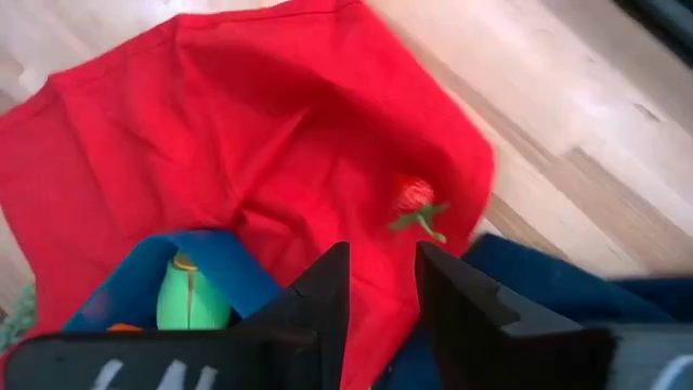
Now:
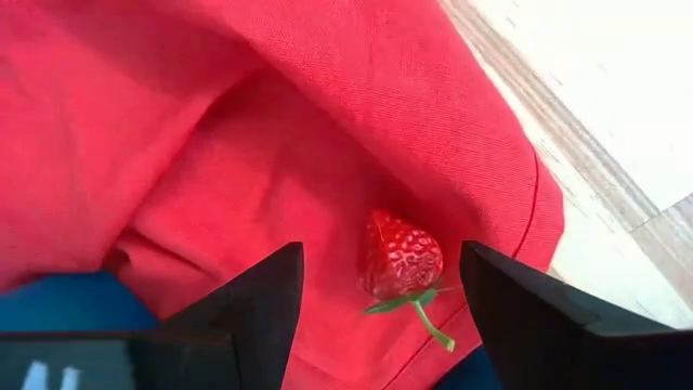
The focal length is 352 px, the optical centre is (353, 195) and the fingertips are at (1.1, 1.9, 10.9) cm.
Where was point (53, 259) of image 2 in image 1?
[204, 219]
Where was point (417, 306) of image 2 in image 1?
[421, 220]
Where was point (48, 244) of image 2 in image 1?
[201, 211]
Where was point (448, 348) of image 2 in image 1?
[442, 240]
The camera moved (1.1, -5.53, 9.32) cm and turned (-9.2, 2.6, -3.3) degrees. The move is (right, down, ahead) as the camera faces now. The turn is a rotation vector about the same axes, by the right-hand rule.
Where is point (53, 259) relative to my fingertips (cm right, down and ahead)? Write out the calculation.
Same point in image 1: (204, 219)
Lens distortion: small
Corrected for the turn = (204, 219) rotated by (9.2, -2.6, 3.3) degrees = (185, 153)
Disparity in x = 185 − 53 = 132 px
Pixels from centre = 185 − 353 = -168 px
Depth = (focal length × move right − pixels from centre × move ahead) / disparity = (352 × 1.1 − (-168) × 9.32) / 132 = (387.2 − (-1565.76)) / 132 = 1952.96 / 132 = 14.8 cm
Right of the camera ≈ -12.8 cm
Down from the camera ≈ 2.7 cm
Offset = (right, down, depth) − fingertips = (-12.8, 2.7, 14.8) − (1.1, 1.9, 10.9) = (-13.9, 0.8, 3.9) cm
Would the fingertips close on that exact spot? no
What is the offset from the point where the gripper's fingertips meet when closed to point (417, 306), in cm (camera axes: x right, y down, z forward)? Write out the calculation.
Same point in image 1: (421, 220)
Lens distortion: small
Corrected for the turn = (421, 220) rotated by (9.2, -2.6, 3.3) degrees = (405, 167)
Disparity in y = 167 − 306 = -139 px
Pixels from centre = 167 − 195 = -28 px
Depth = (focal length × move down − pixels from centre × move ahead) / disparity = (352 × (-5.53) − (-28) × 9.32) / (-139) = (-1946.56 − (-260.96)) / (-139) = -1685.6 / (-139) = 12.1 cm
Right of the camera = (x − centre x) × depth / focal length = (417 − 353) × 12.1 / 352 = 2.2 cm
Down from the camera = (y − centre y) × depth / focal length = (306 − 195) × 12.1 / 352 = 3.8 cm
Offset = (right, down, depth) − fingertips = (2.2, 3.8, 12.1) − (1.1, 1.9, 10.9) = (1.1, 1.9, 1.2) cm
Would the fingertips close on that exact spot? no
